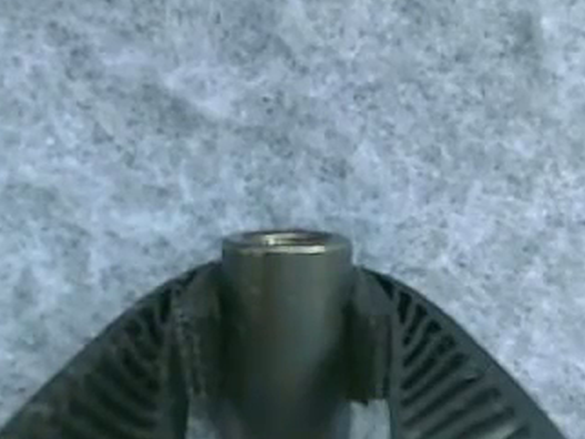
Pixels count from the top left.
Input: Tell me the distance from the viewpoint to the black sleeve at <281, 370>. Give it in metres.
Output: roughly 0.109 meters
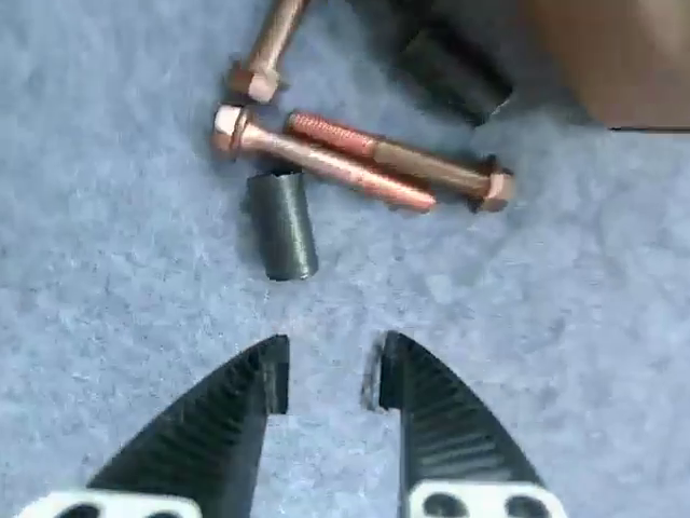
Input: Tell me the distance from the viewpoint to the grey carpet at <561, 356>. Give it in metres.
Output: roughly 0.199 meters
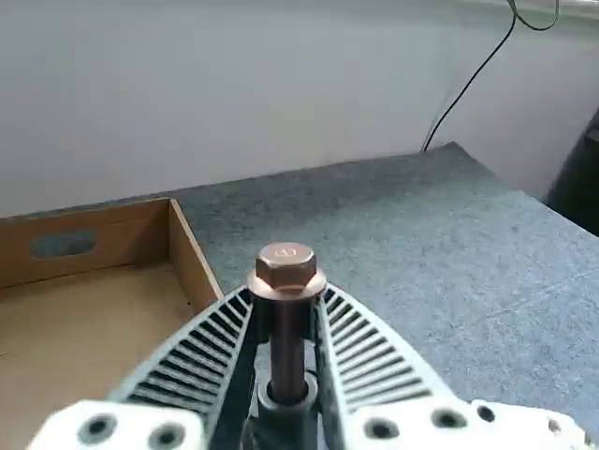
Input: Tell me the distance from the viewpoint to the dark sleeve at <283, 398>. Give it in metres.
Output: roughly 0.134 meters
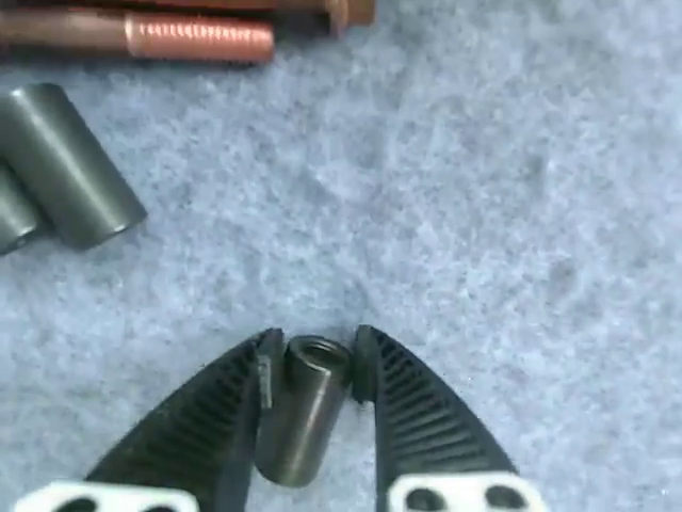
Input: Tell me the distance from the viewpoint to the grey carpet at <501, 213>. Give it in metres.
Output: roughly 0.131 meters
